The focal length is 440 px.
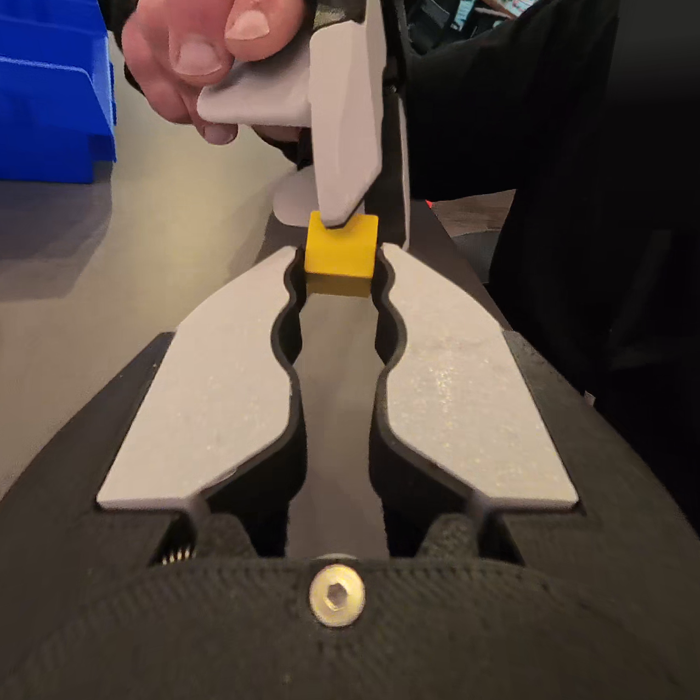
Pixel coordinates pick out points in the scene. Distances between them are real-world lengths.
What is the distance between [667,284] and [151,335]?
13.84 inches

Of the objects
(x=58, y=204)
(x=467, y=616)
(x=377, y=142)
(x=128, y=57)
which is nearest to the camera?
(x=467, y=616)

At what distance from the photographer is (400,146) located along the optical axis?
16.7cm

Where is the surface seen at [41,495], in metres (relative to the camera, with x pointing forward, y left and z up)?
(0.065, 0.044, -0.020)

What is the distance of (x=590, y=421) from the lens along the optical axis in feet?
0.253

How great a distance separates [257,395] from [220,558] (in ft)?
0.090

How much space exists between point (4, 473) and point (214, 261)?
189 mm

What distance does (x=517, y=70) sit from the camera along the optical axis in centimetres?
36.2

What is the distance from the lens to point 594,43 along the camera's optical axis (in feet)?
1.052

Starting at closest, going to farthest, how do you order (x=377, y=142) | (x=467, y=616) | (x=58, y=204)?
(x=467, y=616) → (x=377, y=142) → (x=58, y=204)

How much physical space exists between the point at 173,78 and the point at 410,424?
0.553 feet

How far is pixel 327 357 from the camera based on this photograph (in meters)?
0.325

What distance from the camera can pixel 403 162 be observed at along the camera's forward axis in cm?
16.8

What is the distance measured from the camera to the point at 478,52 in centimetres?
38.0

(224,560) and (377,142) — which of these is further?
(377,142)

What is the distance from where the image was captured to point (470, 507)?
0.067 meters

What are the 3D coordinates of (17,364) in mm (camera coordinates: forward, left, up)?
(252, 191, -7)

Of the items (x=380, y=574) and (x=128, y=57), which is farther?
(x=128, y=57)

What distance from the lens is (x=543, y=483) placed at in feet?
0.225

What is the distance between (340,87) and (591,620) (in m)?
0.118

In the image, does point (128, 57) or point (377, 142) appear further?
point (128, 57)

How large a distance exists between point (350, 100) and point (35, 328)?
10.00 inches

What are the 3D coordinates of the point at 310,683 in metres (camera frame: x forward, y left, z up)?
(0.048, 0.004, -0.032)
